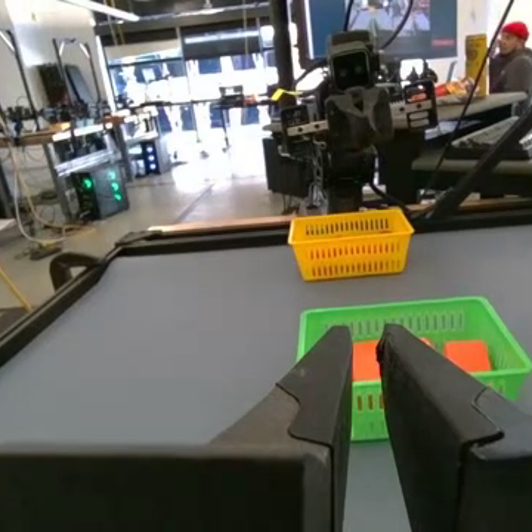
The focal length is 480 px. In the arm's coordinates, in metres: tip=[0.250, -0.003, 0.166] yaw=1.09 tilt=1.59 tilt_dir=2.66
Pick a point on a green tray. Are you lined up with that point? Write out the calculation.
Green tray: at (458, 318)
Where the gripper would land if lowered straight down: below the picture
Offset right in the picture ≈ 0.089 m
Offset up in the picture ≈ 0.259 m
Picture right, in the arm's axes = (cos(yaw), sin(yaw)) = (cos(1.09), sin(1.09)) = (0.462, 0.887)
Picture up, in the arm's axes = (-sin(yaw), cos(yaw)) = (-0.887, 0.462)
Move = offset right · picture right + offset up · picture up = 0.089 · (0.462, 0.887) + 0.259 · (-0.887, 0.462) = (-0.189, 0.199) m
New position = tip + move = (0.250, -0.003) + (-0.189, 0.199) = (0.061, 0.196) m
Distance to move = √((-0.189)² + 0.199²) = 0.274 m
Lined up (within 0.02 m)? 0.274 ≥ 0.02, so no
